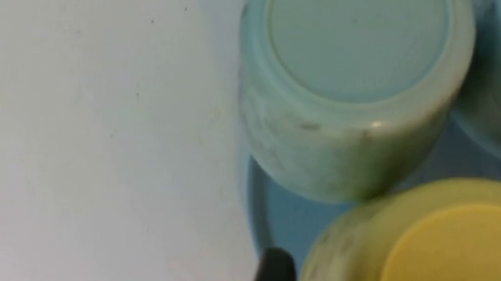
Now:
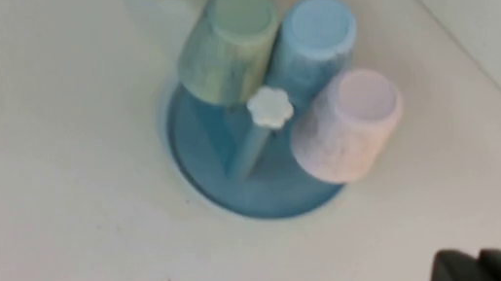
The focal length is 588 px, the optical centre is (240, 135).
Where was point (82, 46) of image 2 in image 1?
[109, 15]
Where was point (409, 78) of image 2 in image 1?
out of view
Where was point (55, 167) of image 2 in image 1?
[47, 247]
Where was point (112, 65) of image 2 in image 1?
[157, 51]
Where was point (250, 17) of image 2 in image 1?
out of view
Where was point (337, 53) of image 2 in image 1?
out of view
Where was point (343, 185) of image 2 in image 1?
out of view
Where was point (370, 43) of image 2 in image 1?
out of view
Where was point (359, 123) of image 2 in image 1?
out of view
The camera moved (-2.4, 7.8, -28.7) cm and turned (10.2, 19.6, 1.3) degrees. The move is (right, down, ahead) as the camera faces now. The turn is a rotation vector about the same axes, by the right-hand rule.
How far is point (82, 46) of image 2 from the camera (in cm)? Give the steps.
Match in image 1: (109, 15)
Lens distortion: small
Without the rotation = (109, 15) rotated by (-10.2, -19.6, -1.3) degrees = (-126, 118)
Parallax in x = -126 - 82 = -208 px
Pixels from centre = -126 - 240 = -366 px
Depth = (focal length × move right - pixels from centre × move ahead) / parallax = (588 × (-2.4) - (-366) × (-28.7)) / (-208) = (-1411.2 - 10504.2) / (-208) = -11915.4 / (-208) = 57.3 cm
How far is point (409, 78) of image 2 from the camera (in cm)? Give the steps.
Match in image 1: out of view, so can't triangulate
Depth by eye ≈ 62.9 cm
